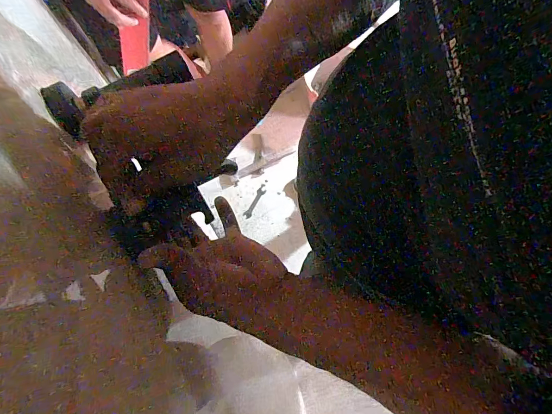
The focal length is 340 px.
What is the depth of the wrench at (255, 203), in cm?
142.2
